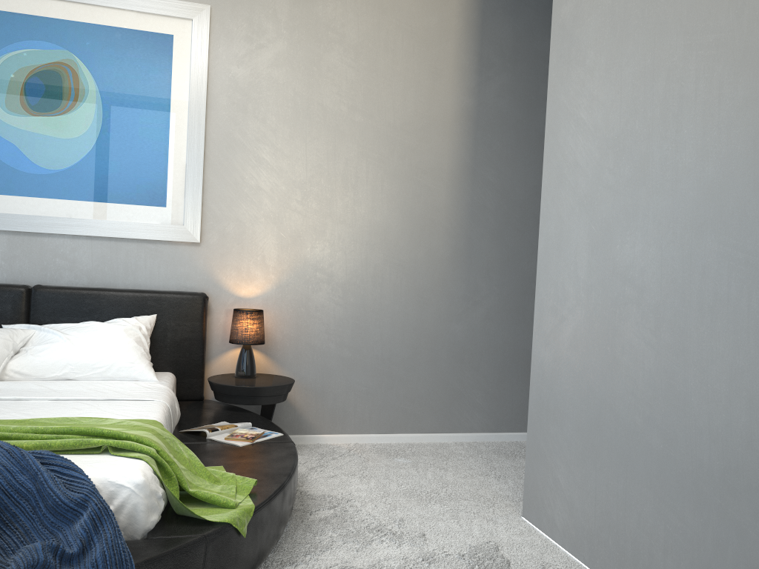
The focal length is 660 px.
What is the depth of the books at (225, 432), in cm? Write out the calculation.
Edge pixels: (180, 432), (282, 434)
Physical size ≈ 49.2 cm
Apparent size = √((282 - 180)² + (434 - 432)²) = 102 px
Depth = focal length × physical size / apparent size = 660 × 49.2 / 102 = 318.4 cm
